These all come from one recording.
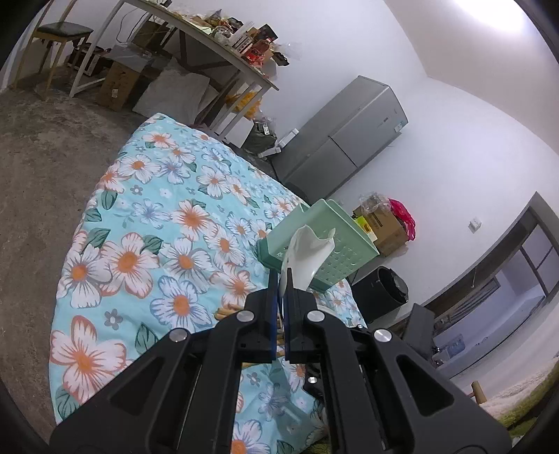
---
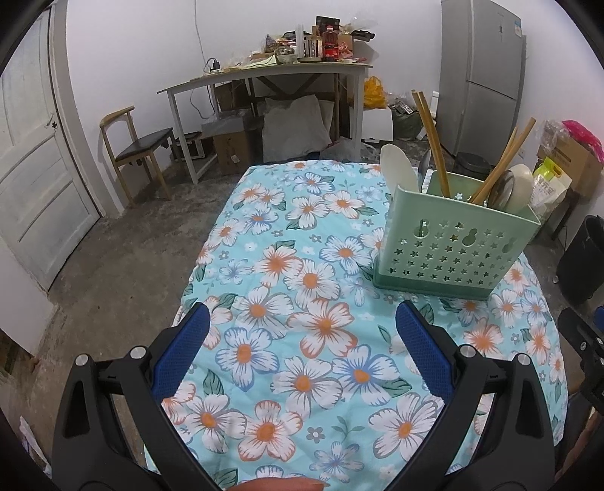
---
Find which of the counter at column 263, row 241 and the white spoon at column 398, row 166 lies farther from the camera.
The counter.
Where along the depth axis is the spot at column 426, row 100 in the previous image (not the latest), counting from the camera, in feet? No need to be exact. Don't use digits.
Seven feet.
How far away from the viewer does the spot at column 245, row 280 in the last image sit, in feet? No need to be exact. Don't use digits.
One foot.
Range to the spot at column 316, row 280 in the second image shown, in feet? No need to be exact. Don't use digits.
One foot.
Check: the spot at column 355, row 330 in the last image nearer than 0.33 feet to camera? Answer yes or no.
No.
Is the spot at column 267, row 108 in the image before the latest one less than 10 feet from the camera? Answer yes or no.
Yes.
